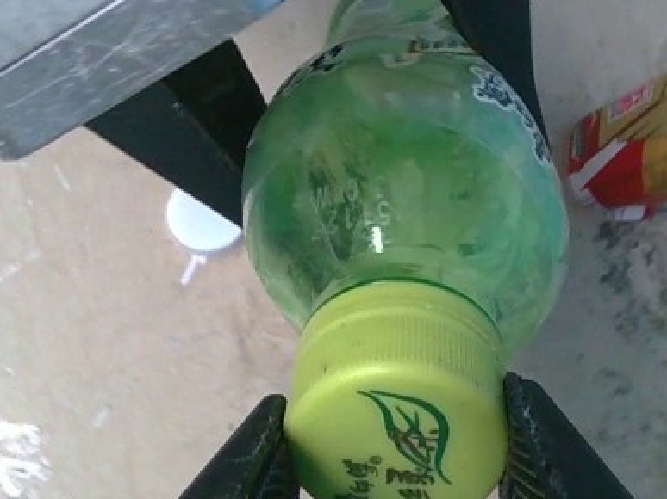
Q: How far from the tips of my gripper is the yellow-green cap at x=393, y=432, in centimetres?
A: 1.2
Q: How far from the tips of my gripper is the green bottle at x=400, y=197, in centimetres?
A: 3.4
